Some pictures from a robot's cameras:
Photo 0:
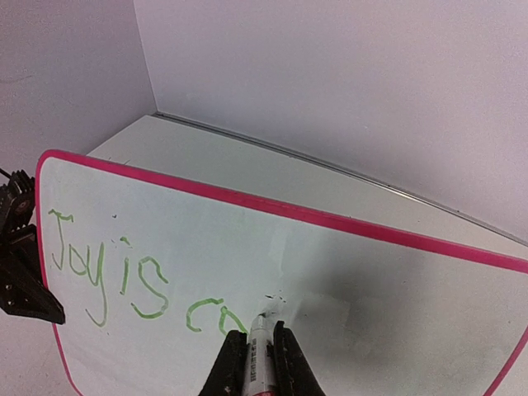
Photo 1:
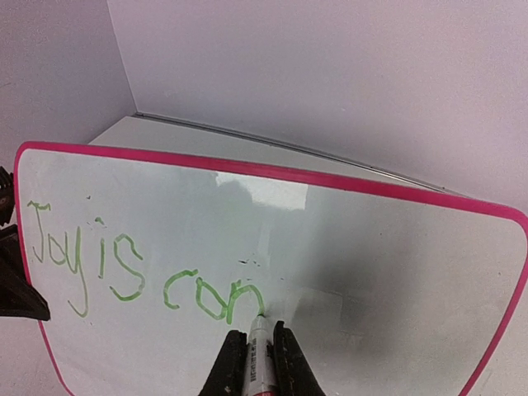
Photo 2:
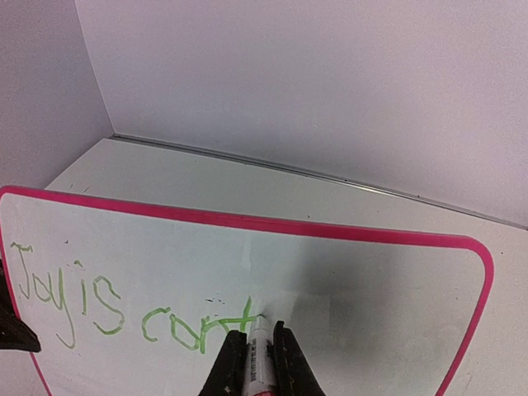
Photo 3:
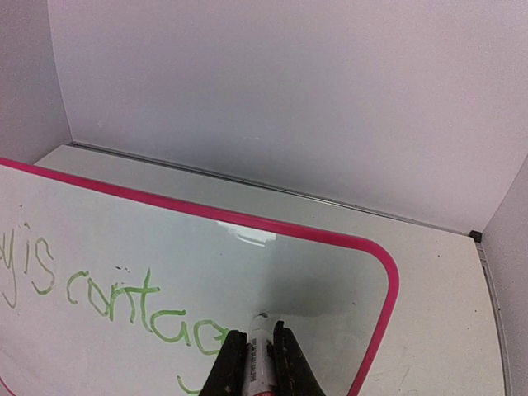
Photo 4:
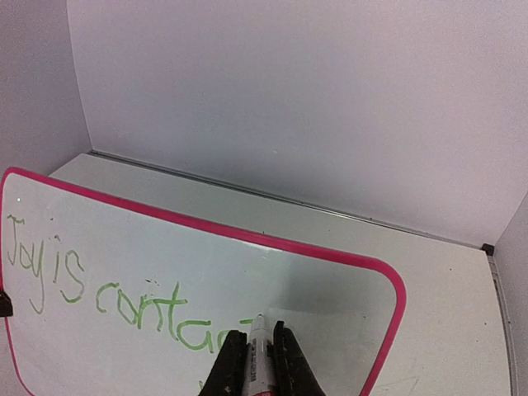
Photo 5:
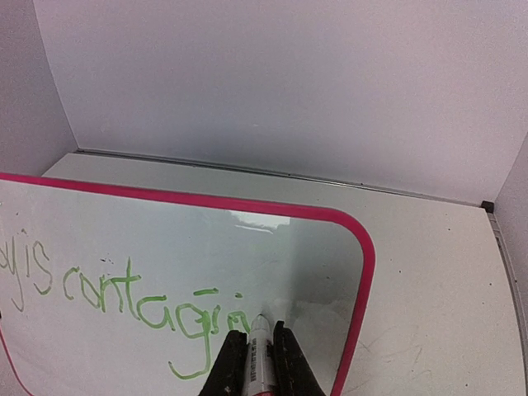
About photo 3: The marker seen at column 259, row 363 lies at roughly 73 mm from the camera.
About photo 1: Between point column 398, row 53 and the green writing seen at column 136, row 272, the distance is 456 mm.
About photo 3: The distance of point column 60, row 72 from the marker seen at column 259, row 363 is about 892 mm.
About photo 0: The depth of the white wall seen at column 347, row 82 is 453 mm.
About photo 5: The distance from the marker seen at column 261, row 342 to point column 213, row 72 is 522 mm.
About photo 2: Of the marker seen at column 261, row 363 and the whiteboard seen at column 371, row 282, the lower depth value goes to the marker.
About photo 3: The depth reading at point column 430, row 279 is 406 mm.
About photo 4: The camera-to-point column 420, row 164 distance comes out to 473 mm.
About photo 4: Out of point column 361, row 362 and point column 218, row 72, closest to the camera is point column 361, row 362.
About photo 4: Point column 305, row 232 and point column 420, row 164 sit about 256 mm from each other.
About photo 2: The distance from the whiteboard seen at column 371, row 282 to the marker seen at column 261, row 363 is 77 mm.
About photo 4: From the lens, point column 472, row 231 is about 497 mm away.
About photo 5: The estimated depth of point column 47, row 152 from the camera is 699 mm.
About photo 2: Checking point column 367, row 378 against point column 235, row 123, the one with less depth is point column 367, row 378.
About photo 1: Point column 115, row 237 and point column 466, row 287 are 195 mm apart.
